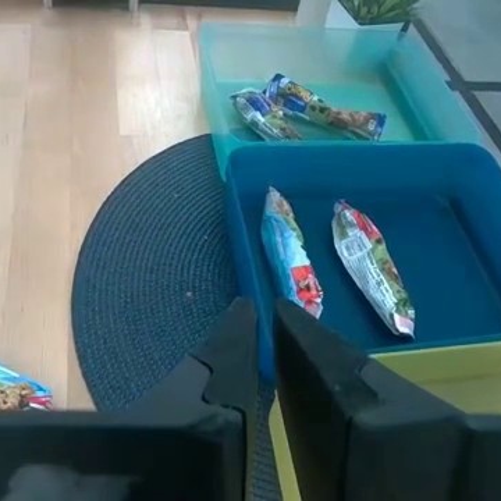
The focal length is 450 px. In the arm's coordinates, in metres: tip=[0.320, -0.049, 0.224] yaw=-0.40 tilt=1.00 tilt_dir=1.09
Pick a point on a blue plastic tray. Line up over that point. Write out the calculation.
Blue plastic tray: at (490, 285)
Going straight down, the gripper lands at: (187, 484)
Gap right in the picture ≈ 0.283 m
Gap up in the picture ≈ 0.175 m
Picture right, in the arm's axes = (cos(yaw), sin(yaw)) = (cos(-0.40), sin(-0.40)) = (0.921, -0.389)
Picture up, in the arm's axes = (-sin(yaw), cos(yaw)) = (0.389, 0.921)
Move = gap right × picture right + gap up × picture up = 0.283 × (0.921, -0.389) + 0.175 × (0.389, 0.921) = (0.329, 0.051) m
New position = tip + move = (0.320, -0.049) + (0.329, 0.051) = (0.649, 0.002) m
Distance to move = √(0.329² + 0.051²) = 0.333 m
Lined up to begin with (within 0.02 m)? 0.333 ≥ 0.02, so no
